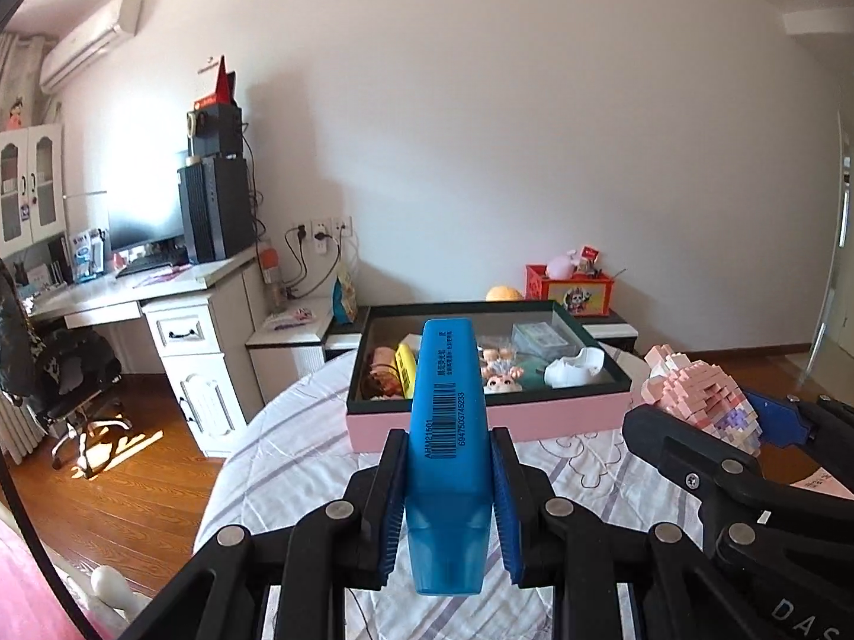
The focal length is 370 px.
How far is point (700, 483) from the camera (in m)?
0.081
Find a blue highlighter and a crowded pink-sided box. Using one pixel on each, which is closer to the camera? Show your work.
Blue highlighter: pixel (448, 499), depth ≈ 9.5 cm
Crowded pink-sided box: pixel (520, 337), depth ≈ 49.1 cm
Comparison: 9.5 < 49.1
Closer to the camera: blue highlighter
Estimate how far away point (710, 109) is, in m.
1.211
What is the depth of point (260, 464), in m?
0.305
